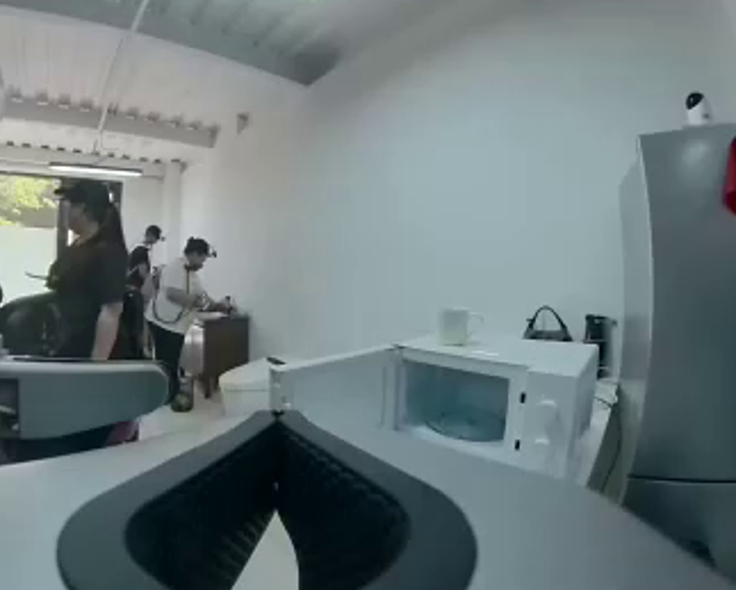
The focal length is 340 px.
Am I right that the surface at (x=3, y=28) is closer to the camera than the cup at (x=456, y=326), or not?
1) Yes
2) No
2) No

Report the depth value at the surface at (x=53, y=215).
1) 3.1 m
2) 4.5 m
1) 3.1 m

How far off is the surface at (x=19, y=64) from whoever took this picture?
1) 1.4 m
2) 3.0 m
1) 1.4 m

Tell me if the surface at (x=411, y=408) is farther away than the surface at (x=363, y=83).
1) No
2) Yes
1) No

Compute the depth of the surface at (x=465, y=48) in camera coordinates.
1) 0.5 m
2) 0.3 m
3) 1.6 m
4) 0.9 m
3) 1.6 m

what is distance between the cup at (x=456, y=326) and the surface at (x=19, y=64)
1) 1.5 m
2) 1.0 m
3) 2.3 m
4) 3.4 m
4) 3.4 m

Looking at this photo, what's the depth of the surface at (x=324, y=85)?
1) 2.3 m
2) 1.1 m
1) 2.3 m

